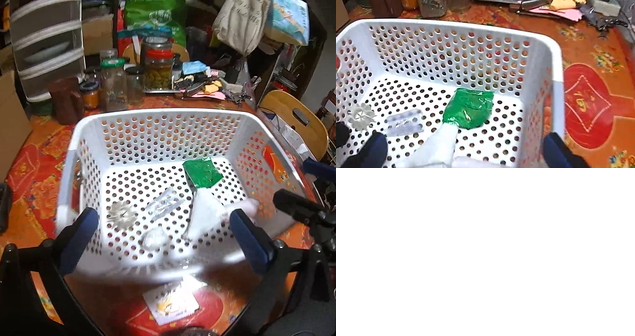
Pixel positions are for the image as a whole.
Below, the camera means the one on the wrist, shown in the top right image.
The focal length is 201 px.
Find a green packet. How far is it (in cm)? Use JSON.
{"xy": [468, 106], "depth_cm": 28.5}
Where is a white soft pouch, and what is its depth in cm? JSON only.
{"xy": [436, 150], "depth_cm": 22.9}
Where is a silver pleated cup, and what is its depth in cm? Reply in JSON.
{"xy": [361, 114], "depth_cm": 30.1}
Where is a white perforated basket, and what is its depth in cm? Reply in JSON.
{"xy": [447, 31], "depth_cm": 25.6}
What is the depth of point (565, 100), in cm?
30.1
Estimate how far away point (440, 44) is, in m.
0.278
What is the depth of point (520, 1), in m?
0.467
